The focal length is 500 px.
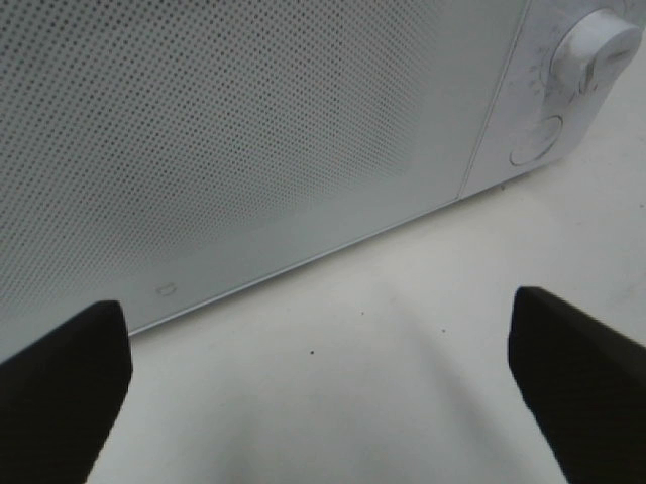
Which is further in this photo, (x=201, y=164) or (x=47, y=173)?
(x=201, y=164)

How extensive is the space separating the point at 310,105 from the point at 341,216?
0.080 m

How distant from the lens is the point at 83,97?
0.155 m

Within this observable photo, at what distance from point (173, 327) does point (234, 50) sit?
16.0cm

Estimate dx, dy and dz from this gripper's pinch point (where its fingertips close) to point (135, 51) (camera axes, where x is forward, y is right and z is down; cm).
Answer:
(3.2, -5.6, -8.3)

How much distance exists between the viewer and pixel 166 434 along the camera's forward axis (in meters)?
0.233

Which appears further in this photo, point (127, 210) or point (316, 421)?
point (316, 421)

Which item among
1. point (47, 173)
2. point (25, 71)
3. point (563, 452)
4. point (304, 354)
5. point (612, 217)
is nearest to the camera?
point (563, 452)

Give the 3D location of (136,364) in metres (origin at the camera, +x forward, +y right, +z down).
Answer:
(0.254, -0.093, 0.073)

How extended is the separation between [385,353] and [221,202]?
0.382 feet

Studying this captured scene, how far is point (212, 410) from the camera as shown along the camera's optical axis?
0.240 metres

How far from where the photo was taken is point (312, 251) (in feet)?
0.903

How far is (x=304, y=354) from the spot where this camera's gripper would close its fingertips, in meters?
0.142

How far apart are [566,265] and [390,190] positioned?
4.69 inches

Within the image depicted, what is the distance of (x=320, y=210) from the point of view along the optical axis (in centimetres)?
25.0

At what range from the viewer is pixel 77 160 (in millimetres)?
169

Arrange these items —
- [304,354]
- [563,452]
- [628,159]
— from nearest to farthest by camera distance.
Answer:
[563,452] → [304,354] → [628,159]

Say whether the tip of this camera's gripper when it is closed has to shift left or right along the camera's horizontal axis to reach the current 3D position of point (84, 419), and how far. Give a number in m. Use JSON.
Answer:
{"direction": "left", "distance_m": 0.047}

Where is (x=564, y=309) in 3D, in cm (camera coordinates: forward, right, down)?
(10.5, 5.1, 1.9)

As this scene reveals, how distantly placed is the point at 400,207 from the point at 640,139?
0.208 meters

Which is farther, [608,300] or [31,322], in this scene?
[608,300]

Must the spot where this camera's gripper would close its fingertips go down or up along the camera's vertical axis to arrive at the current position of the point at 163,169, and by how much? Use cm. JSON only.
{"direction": "up", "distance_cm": 5.1}

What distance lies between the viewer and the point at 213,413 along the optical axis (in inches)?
9.40

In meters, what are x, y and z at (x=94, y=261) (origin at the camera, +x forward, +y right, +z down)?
(0.207, -0.093, 0.017)

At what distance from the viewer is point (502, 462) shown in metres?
0.226

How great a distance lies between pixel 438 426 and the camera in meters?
0.236

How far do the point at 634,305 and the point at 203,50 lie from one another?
0.855 feet
